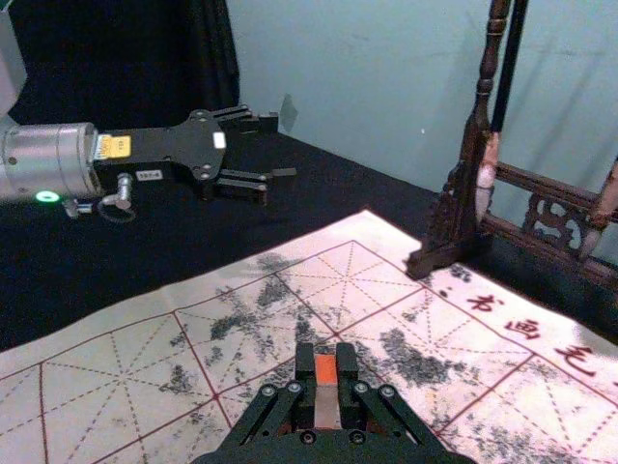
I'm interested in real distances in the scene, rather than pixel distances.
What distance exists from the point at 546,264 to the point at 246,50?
700mm

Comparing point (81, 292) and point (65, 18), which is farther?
point (65, 18)

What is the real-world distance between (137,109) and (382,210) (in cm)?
60.8

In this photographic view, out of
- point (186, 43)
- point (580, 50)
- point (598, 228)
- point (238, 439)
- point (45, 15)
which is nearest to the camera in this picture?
point (238, 439)

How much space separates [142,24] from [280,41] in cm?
29.0

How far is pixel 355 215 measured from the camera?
0.460m

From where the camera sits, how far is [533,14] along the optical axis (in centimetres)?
34.8

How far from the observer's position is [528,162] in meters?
0.392

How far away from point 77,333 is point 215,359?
123mm

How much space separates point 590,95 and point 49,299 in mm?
518

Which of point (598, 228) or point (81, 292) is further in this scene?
point (81, 292)

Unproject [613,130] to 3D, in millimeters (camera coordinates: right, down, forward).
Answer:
(264, -88, 324)

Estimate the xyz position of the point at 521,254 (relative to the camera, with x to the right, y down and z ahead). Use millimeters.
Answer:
(210, 22, 368)

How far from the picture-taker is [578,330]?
0.917 feet

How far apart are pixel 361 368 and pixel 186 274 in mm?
197

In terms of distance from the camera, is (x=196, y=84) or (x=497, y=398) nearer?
(x=497, y=398)

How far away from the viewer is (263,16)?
71.0cm

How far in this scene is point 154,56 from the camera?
30.71 inches

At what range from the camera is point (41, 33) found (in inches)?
26.18

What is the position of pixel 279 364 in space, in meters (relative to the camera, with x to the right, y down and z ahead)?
(-0.019, 0.095, 0.272)

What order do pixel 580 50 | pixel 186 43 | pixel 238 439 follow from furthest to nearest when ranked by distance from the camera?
pixel 186 43, pixel 580 50, pixel 238 439

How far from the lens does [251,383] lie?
0.850 feet

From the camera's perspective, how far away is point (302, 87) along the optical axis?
678 millimetres
